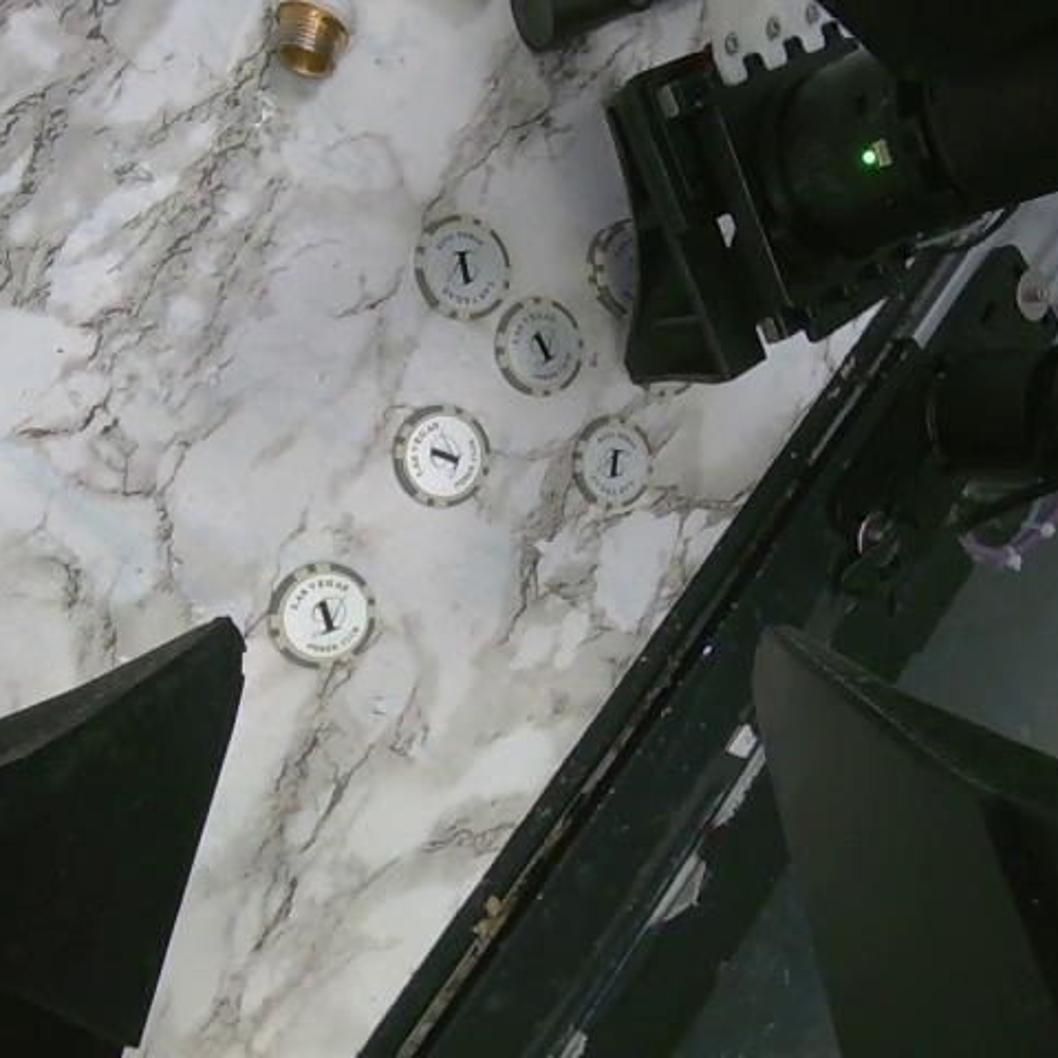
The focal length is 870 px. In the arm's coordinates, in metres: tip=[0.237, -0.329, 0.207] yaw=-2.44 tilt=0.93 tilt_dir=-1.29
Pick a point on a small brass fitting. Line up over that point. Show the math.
Small brass fitting: pixel (314, 34)
Where the gripper would land: (271, 566)
Offset right in the image ~ 0.011 m
Offset up in the image ~ 0.178 m
Image right, in the arm's axes = (cos(yaw), sin(yaw)) = (cos(-2.44), sin(-2.44)) = (-0.764, -0.645)
Image up, in the arm's axes = (-sin(yaw), cos(yaw)) = (0.645, -0.764)
Move = offset right * image right + offset up * image up = 0.011 * (-0.764, -0.645) + 0.178 * (0.645, -0.764) = (0.106, -0.143) m
Goal = tip + move = (0.237, -0.329) + (0.106, -0.143) = (0.343, -0.472) m
Distance to move = sqrt(0.106**2 + (-0.143)**2) = 0.178 m
Lined up before moving (within 0.02 m)? 0.178 >= 0.02, so no
